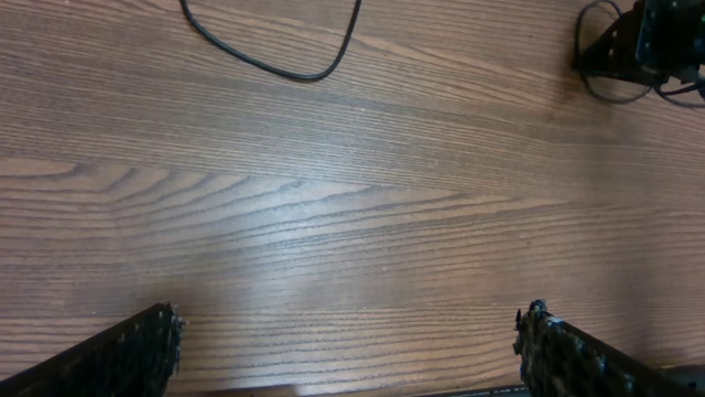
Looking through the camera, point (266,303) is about 12.5 in away.
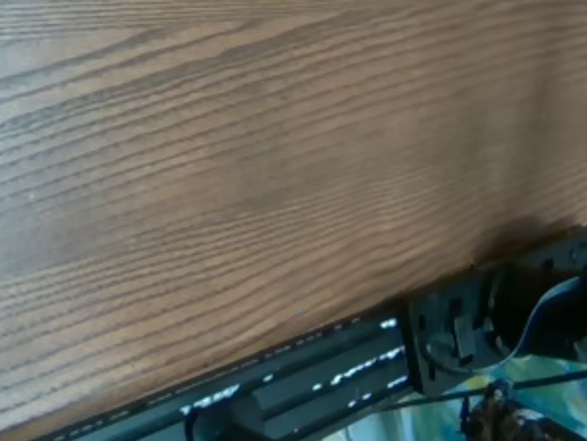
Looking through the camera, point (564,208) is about 24.4 in away.
